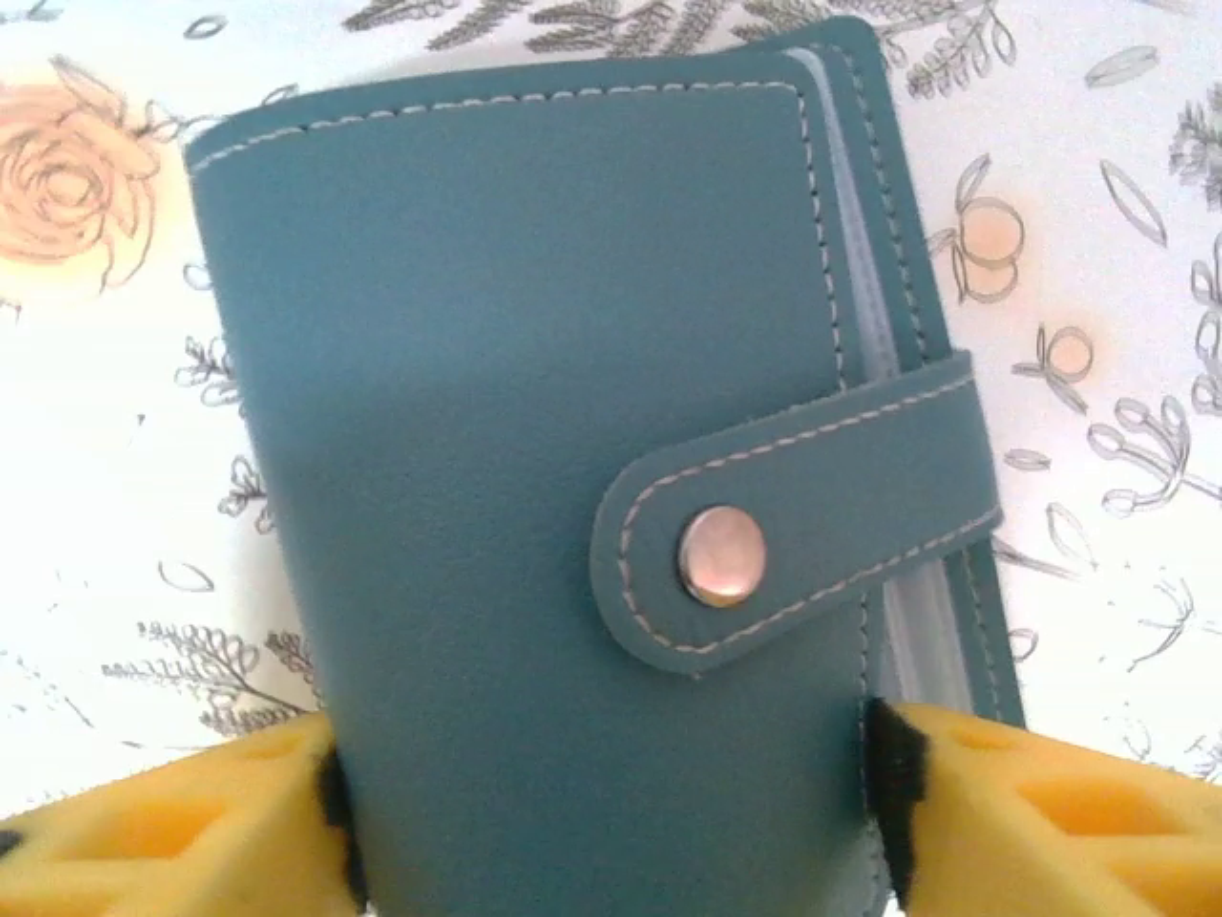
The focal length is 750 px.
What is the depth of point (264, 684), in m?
0.09
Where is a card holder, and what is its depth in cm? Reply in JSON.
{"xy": [554, 314], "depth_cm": 6.9}
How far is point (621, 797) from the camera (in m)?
0.07
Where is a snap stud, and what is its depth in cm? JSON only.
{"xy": [722, 553], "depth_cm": 7.2}
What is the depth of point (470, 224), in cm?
6.8
